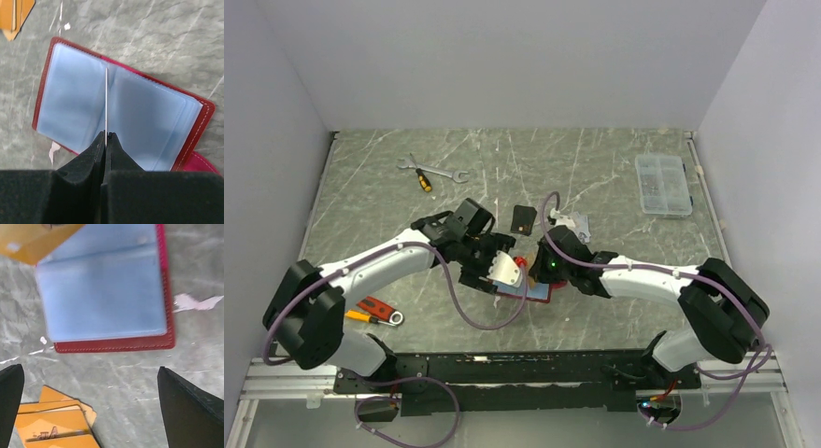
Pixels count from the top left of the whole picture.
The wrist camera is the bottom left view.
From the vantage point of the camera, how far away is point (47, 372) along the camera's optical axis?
25.3 centimetres

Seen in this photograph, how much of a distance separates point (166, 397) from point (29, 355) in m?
0.161

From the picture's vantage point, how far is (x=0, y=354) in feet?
0.862

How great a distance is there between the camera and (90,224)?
7.40 inches

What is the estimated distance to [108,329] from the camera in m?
0.210

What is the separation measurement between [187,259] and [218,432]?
0.461 ft

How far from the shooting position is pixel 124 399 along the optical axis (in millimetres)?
238

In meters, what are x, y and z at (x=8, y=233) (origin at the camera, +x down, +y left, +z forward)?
(-0.062, 0.063, 0.162)

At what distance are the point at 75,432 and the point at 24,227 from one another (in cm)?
18.9

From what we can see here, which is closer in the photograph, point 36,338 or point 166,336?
point 166,336

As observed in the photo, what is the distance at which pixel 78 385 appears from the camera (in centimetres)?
24.8

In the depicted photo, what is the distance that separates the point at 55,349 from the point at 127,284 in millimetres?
92

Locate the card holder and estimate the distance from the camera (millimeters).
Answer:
[105,309], 206 millimeters

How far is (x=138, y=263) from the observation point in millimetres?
189

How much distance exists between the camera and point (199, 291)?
19.2cm

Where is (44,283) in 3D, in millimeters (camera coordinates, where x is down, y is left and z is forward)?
(-42, 54, 216)

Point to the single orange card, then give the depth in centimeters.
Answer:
(18, 236), 16.8 centimeters

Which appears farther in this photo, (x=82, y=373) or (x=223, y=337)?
(x=82, y=373)
